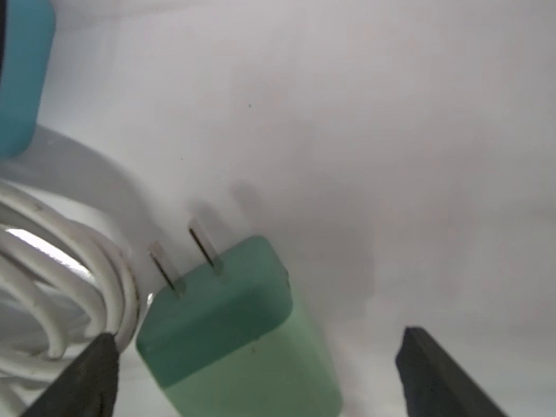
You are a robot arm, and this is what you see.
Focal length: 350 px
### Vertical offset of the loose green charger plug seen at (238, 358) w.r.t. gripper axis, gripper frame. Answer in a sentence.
Relative to where the jaws point in the wrist view, the loose green charger plug seen at (238, 358) is 1.2 cm up.

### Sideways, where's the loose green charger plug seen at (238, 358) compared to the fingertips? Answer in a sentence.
The left/right displacement of the loose green charger plug seen at (238, 358) relative to the tool tip is 0.3 cm left.

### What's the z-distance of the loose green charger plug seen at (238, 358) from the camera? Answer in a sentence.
In camera coordinates, the loose green charger plug seen at (238, 358) has a depth of 8.3 cm.

